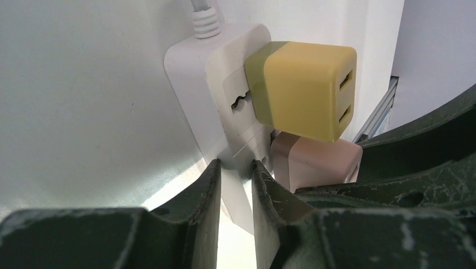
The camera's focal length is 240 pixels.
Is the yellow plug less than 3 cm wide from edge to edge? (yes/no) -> no
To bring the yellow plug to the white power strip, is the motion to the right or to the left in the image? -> left
